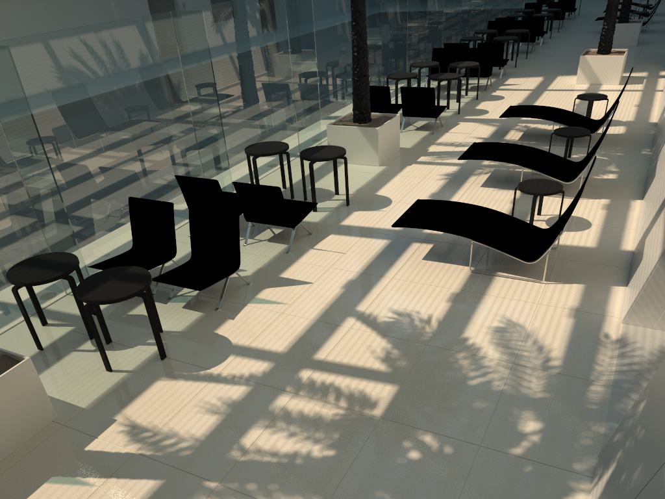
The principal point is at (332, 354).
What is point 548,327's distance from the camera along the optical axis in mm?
5575

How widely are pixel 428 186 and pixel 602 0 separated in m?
29.5

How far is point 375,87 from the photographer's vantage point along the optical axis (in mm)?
11397

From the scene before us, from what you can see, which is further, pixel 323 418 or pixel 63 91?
pixel 63 91

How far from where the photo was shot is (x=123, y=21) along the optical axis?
263 inches

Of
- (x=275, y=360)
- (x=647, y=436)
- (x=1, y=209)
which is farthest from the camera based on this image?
(x=1, y=209)

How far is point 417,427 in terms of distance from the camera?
454cm

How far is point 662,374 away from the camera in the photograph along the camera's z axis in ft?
11.3

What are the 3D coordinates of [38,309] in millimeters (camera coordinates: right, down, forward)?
(-3181, -490, 6128)

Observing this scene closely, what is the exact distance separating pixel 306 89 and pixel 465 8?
10.7 meters

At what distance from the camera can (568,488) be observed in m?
3.95

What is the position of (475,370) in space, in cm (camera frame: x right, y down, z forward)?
(128, 14, 509)

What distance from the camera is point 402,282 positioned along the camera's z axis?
21.3 ft

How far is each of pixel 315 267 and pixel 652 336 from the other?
3.72 meters

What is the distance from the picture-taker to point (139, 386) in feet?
17.2

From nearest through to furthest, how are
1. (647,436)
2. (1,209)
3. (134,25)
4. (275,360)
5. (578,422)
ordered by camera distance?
1. (647,436)
2. (578,422)
3. (275,360)
4. (1,209)
5. (134,25)

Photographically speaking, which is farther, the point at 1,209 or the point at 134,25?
the point at 134,25

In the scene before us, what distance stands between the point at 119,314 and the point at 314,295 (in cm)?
220

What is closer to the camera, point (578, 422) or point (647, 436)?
point (647, 436)

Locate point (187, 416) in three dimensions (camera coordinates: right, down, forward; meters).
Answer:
(-1.24, 0.52, 4.84)

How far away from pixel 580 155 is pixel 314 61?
4.84 m

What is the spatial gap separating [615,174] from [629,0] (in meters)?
13.1

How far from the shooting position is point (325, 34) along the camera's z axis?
35.1 ft
